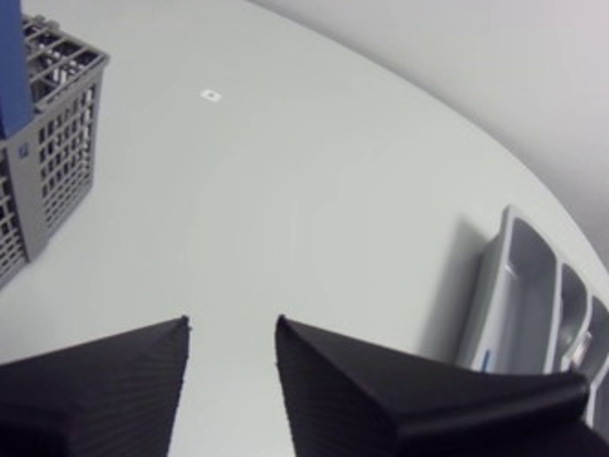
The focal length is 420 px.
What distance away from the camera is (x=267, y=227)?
329mm

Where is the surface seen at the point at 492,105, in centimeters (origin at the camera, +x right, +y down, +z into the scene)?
(31.5, -19.6, 61.3)

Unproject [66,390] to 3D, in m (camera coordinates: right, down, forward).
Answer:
(-0.027, 0.019, 0.040)

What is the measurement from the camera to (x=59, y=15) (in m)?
0.381

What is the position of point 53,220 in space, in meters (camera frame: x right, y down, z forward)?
(-0.163, -0.005, 0.238)

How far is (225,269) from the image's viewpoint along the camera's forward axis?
29.2 cm

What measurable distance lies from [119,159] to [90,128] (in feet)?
0.279

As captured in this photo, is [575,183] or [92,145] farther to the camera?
[575,183]

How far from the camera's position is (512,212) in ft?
1.310

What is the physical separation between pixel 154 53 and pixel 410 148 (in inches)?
12.42

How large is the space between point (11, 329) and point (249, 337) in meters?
0.155

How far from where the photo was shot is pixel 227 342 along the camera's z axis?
26.2 centimetres

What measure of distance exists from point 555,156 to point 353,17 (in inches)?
16.69

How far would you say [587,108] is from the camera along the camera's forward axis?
21.96 inches

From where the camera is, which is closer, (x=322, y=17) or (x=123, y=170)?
(x=123, y=170)

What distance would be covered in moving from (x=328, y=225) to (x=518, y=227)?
217mm

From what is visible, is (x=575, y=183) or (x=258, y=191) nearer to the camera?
(x=258, y=191)

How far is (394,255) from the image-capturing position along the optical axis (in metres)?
0.373

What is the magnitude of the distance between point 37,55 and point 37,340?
0.551 feet

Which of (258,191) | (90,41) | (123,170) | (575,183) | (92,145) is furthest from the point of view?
(575,183)

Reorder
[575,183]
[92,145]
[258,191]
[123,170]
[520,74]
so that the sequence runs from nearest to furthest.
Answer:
[92,145], [123,170], [258,191], [520,74], [575,183]

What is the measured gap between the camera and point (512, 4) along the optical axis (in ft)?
1.589

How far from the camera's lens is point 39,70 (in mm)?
176
